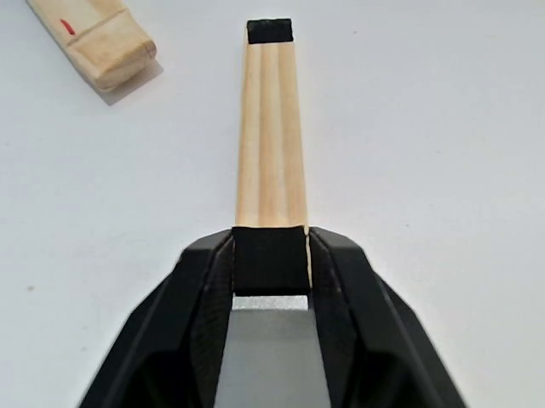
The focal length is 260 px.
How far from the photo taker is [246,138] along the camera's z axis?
0.381 ft

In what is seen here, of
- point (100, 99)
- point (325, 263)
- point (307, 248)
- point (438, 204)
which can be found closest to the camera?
point (325, 263)

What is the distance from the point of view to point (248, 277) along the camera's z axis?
9.0 centimetres

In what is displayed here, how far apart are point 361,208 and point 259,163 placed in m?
0.049

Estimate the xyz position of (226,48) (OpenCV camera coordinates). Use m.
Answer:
(-0.026, -0.096, 0.146)

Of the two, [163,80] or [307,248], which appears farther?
[163,80]

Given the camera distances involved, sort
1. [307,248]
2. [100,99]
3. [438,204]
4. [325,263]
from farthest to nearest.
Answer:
1. [100,99]
2. [438,204]
3. [307,248]
4. [325,263]

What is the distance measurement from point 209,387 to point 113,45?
15.5 centimetres

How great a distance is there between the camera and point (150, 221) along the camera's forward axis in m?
0.115

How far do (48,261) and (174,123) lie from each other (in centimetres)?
8.4

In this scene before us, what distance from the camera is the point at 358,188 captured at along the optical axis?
11.8cm

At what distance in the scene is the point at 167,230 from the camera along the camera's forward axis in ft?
0.371

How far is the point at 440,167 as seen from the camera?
121mm

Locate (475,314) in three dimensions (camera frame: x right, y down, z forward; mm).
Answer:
(79, 37, 99)

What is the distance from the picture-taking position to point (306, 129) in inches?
5.10

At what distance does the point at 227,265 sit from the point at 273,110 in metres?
0.076

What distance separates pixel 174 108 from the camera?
5.30 inches

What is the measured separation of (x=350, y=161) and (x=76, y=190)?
129 mm

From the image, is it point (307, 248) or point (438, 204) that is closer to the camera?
point (307, 248)

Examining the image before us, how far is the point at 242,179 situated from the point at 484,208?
10.7cm

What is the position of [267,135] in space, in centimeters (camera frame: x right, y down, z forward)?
(-0.2, -3.7, 11.5)

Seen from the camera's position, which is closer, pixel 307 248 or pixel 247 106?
pixel 307 248

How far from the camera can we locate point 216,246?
78mm
